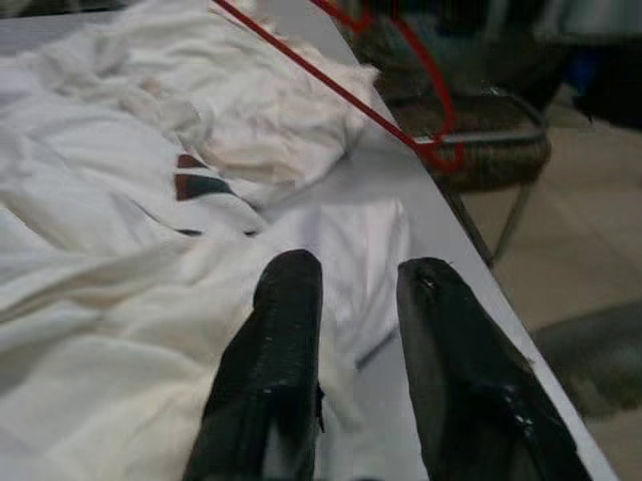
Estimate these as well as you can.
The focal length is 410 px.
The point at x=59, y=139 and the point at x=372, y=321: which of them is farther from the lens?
The point at x=59, y=139.
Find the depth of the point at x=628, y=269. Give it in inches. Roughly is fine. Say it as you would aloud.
Thirty-six inches.
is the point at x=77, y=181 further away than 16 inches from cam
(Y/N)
N.
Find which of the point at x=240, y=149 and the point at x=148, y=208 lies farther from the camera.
The point at x=240, y=149.
